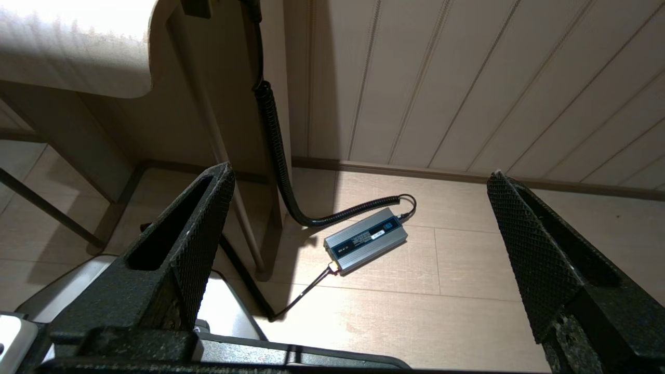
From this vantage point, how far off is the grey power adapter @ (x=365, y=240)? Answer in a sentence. The camera is 0.97 m from the grey power adapter @ (x=365, y=240).
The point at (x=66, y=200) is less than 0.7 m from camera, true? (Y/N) N
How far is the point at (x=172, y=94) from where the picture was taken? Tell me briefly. 0.83 m, roughly.
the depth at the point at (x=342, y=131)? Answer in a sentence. I'd estimate 0.98 m.
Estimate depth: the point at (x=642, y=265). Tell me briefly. Approximately 1.02 m.
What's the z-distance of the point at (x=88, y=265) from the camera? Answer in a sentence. It's roughly 0.65 m from the lens.
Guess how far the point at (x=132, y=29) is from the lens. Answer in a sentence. That's 0.24 m.
